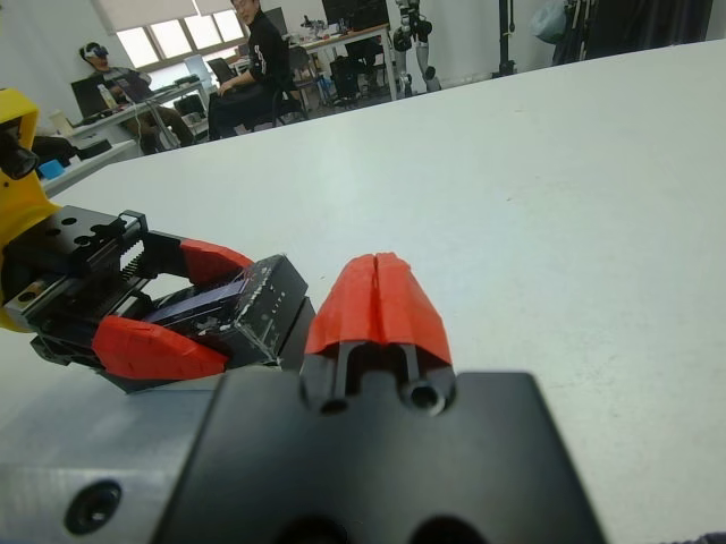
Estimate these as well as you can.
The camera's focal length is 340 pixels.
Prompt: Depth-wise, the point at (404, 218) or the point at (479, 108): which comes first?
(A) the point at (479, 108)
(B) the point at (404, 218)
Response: B

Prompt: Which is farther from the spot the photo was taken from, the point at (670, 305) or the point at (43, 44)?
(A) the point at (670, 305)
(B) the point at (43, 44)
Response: B

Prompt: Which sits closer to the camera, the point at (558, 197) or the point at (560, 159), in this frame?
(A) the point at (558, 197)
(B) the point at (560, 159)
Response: A

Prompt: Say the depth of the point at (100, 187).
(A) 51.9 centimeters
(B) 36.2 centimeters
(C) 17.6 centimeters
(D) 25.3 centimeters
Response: A

